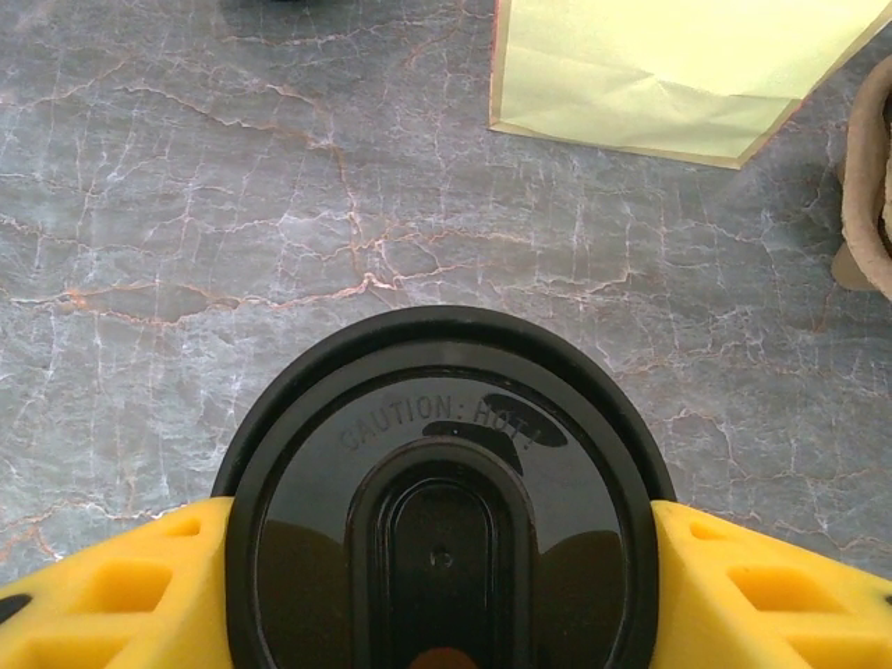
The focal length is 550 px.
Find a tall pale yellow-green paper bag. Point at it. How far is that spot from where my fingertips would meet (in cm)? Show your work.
Where the fingertips would meet: pixel (453, 534), depth ≈ 9.3 cm
Tall pale yellow-green paper bag: pixel (686, 80), depth ≈ 18.5 cm
Forward = object depth - fingertip depth = 18.5 - 9.3 = 9.2 cm
Right of the fingertips ≈ 8.0 cm
Down from the fingertips ≈ -12.1 cm
Straight-line distance = sqrt(forward^2 + right^2 + down^2) = sqrt(9.2^2 + 8.0^2 + (-12.1)^2) = 17.2 cm
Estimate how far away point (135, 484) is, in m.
0.197
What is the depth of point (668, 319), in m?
0.206
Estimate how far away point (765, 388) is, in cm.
20.1
